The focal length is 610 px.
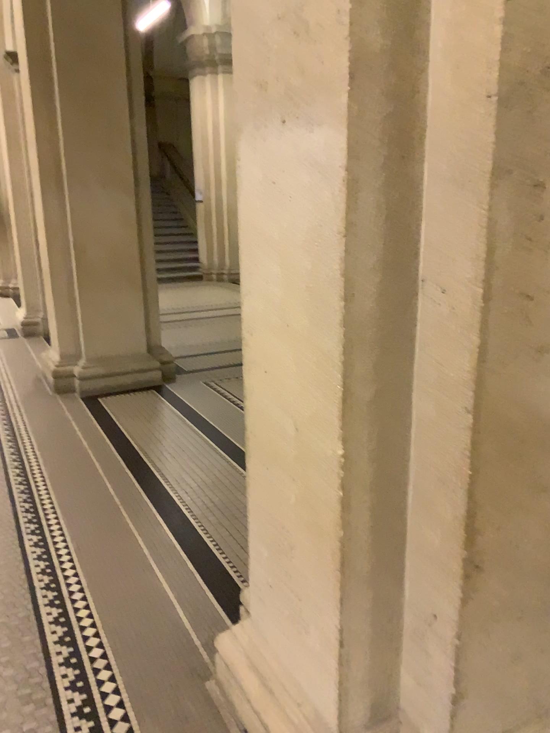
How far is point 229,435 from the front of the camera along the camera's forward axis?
427 cm

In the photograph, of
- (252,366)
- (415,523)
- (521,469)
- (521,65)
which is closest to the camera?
(521,65)

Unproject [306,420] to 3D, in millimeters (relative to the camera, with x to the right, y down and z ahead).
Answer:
(76, 145, 1414)

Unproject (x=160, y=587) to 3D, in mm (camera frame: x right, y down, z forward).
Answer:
(-480, 967, 2576)

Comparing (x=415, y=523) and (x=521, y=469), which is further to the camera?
(x=415, y=523)

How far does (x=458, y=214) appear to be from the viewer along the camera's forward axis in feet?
3.81

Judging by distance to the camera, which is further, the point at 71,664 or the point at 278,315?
the point at 71,664

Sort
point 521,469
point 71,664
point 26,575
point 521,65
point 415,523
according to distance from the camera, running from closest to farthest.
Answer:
point 521,65 → point 521,469 → point 415,523 → point 71,664 → point 26,575

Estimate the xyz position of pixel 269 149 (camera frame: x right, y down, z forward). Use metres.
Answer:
(-0.01, -0.49, 1.42)

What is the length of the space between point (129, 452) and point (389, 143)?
318cm

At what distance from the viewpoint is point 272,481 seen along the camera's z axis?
1653 millimetres

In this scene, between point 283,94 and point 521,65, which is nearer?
point 521,65

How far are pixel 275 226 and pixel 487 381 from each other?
60 centimetres

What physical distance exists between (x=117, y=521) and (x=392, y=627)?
6.41 ft

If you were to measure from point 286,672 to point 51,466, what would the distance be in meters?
2.50

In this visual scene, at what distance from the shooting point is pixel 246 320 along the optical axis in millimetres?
1682

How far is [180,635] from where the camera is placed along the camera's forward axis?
2270mm

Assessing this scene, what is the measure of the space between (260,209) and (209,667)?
1568mm

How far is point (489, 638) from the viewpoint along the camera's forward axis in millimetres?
1384

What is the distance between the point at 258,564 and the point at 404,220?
1.11m

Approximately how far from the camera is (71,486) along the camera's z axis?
3.49m

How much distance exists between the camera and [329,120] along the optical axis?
118cm

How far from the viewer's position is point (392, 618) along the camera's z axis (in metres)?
1.49
